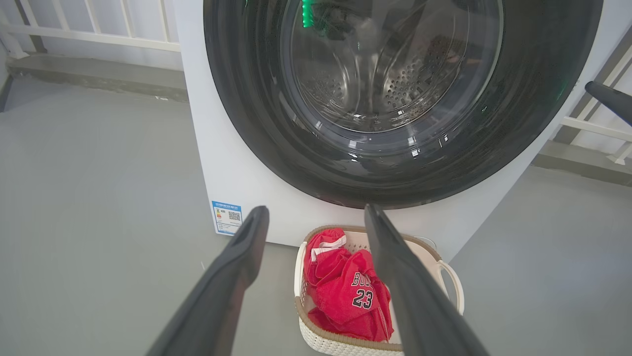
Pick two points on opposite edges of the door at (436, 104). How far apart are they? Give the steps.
Physical span: about 49.6 cm
Edges: (222, 104), (563, 104)
Apparent span = 563 - 222 = 341 px
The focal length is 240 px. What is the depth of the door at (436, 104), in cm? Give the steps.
Distance = focal length * physical span / apparent span = 240 * 49.6 / 341 = 34.9 cm
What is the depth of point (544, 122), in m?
0.332
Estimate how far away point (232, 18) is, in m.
0.307
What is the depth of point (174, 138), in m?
1.003
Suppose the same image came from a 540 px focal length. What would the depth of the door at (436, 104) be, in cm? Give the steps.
Distance = focal length * physical span / apparent span = 540 * 49.6 / 341 = 78.5 cm
